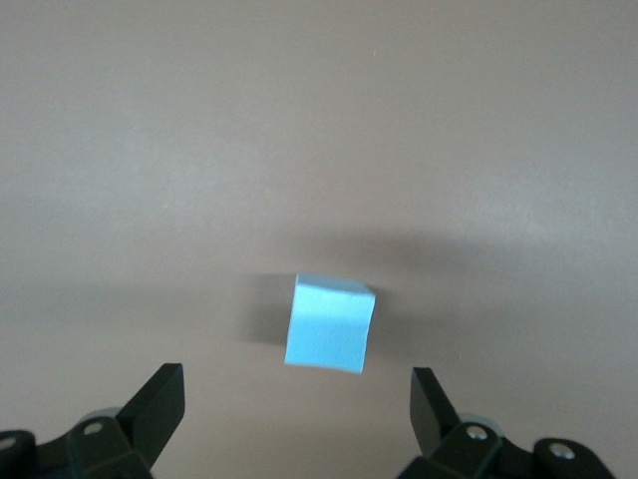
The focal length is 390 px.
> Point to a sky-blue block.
(330, 322)
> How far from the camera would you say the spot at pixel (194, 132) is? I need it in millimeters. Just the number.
326
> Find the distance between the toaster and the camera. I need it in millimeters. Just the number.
No toaster in this image.
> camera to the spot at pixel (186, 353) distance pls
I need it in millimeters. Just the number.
335
